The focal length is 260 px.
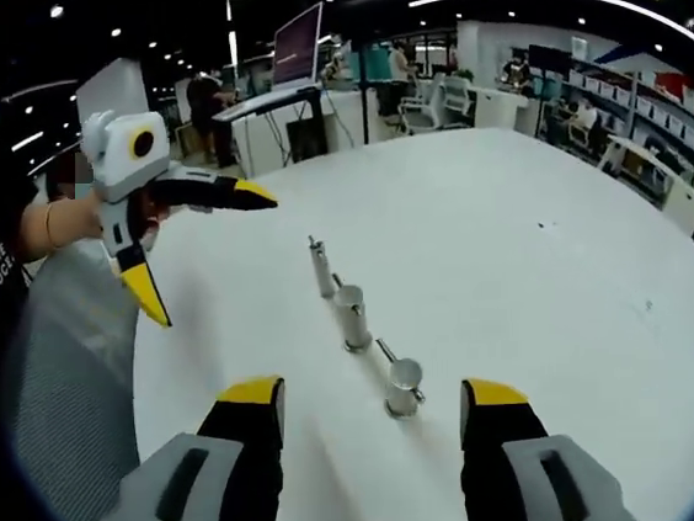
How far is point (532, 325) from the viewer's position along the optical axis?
0.667 ft

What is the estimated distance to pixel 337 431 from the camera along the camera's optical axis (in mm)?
165

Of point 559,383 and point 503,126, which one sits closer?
point 559,383

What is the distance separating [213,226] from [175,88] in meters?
5.263

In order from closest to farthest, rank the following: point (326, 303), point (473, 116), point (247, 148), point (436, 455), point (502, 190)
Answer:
point (436, 455), point (326, 303), point (502, 190), point (247, 148), point (473, 116)

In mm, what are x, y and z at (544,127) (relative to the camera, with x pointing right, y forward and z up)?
(3062, 2821, 2134)

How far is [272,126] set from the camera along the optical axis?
1748 mm

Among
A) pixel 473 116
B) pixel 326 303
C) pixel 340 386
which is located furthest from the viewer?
pixel 473 116

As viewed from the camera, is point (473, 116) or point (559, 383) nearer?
point (559, 383)

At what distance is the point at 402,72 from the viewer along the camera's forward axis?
292.0 cm

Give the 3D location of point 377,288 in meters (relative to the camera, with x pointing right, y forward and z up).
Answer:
(0.031, 0.268, -0.029)

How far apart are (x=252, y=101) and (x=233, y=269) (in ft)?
1.765

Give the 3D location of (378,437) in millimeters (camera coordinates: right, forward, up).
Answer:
(21, 158, -129)

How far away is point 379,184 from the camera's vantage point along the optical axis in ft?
1.481

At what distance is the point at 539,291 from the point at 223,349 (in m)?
0.343

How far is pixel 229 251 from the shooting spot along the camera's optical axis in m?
0.353

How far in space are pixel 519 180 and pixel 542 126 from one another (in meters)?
4.071

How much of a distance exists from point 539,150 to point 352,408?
858 millimetres

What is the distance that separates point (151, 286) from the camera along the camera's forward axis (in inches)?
5.12

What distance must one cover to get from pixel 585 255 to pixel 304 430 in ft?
1.343

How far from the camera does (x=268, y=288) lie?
0.287 metres

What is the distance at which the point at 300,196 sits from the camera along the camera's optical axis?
1.476 ft
